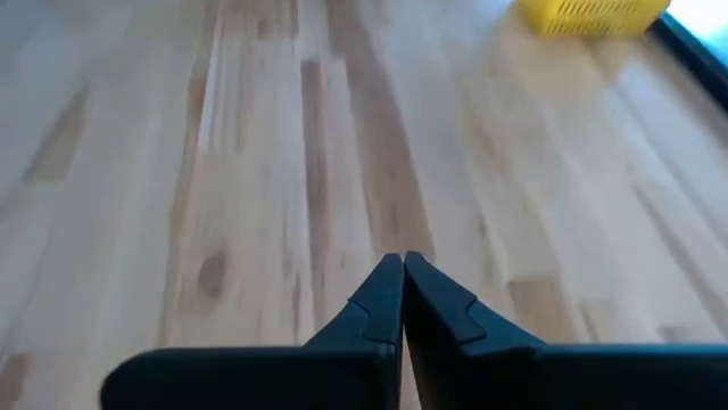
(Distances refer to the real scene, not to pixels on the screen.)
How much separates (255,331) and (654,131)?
384mm

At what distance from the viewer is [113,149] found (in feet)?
0.969

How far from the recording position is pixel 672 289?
0.258 metres

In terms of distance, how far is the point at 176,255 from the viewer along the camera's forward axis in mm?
251

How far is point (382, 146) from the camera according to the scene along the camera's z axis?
1.028ft

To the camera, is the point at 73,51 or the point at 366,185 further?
the point at 73,51

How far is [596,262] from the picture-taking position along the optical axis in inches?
10.48

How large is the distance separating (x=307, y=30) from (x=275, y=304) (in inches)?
11.73

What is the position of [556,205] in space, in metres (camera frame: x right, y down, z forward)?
(0.147, 0.000, 0.291)

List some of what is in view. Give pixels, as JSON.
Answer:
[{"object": "yellow basket", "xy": [592, 14]}]

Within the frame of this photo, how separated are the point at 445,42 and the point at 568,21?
0.137 meters

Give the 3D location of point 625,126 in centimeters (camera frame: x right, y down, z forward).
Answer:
(23.8, -7.3, 34.3)

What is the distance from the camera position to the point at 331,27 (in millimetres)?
401

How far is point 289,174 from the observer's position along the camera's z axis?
0.292 m

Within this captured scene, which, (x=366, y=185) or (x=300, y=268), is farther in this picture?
(x=366, y=185)

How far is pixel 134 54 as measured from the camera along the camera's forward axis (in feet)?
1.180

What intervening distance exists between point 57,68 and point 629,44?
0.593 m

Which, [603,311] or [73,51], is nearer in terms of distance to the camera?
[603,311]
